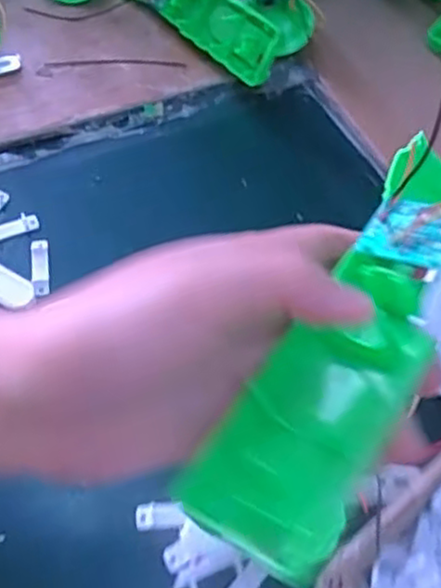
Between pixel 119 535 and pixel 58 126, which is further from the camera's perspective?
pixel 58 126

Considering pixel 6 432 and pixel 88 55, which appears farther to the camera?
pixel 88 55

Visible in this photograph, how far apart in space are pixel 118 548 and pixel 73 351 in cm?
24.2

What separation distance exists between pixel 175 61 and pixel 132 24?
5.0 centimetres

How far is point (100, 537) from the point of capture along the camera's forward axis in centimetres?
40.3

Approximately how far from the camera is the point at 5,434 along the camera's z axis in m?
0.207

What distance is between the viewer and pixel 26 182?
0.444 meters

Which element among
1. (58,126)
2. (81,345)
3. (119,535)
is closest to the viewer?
(81,345)

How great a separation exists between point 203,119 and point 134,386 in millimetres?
325

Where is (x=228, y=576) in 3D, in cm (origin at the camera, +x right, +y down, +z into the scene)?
(0.3, 12.7, 33.8)

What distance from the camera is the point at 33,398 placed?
0.652 ft

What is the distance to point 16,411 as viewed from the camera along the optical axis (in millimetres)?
201

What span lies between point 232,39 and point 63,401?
0.357m

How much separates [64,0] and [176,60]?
0.106 meters

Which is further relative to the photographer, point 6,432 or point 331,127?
point 331,127

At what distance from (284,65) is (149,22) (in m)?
0.107

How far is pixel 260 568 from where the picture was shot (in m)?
0.337

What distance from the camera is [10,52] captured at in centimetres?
48.4

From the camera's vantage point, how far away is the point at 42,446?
0.209 meters

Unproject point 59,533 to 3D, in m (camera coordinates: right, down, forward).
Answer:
(-0.088, 0.129, 0.398)

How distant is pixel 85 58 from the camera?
49.5 cm

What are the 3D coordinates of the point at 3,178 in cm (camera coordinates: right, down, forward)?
(-13.9, -7.4, 44.2)

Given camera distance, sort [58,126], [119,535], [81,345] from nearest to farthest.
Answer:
[81,345], [119,535], [58,126]
